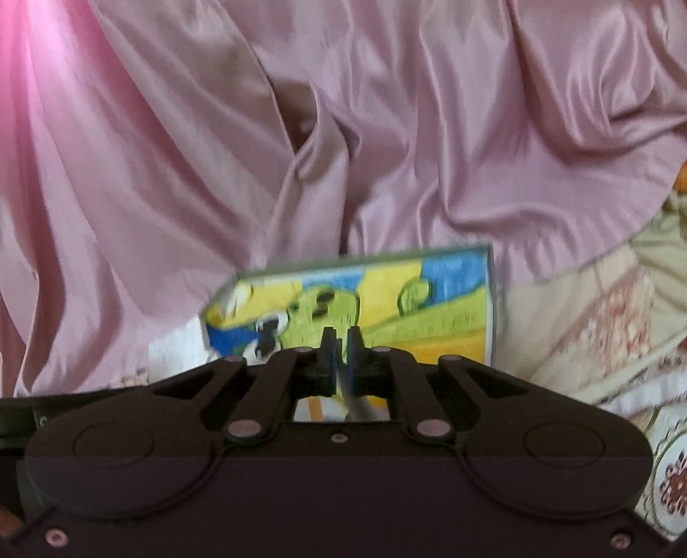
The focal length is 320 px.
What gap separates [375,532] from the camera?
1.32 inches

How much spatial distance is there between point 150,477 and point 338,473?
3.3 cm

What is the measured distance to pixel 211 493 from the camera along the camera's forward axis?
0.038 m

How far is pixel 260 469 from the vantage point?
4.5cm

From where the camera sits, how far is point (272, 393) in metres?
0.070

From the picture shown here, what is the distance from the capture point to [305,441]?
55 mm

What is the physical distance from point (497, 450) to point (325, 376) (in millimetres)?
55

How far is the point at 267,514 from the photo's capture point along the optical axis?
3.6 centimetres

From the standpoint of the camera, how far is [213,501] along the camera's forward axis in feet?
0.121

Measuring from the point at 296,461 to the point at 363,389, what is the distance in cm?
4.5

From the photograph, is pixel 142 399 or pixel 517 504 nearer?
pixel 517 504

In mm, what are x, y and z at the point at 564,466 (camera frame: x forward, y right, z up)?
(38, 39, -36)

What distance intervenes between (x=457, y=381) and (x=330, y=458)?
0.131 ft

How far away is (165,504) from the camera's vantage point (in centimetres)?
3.3

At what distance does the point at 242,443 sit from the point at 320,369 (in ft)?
0.141

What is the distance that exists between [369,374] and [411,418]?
3.2cm

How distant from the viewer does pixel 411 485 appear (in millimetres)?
42

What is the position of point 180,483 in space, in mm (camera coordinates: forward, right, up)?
(38, -27, -36)

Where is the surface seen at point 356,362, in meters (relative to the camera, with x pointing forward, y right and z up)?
(0.097, 0.004, -0.030)

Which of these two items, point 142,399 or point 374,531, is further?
point 142,399
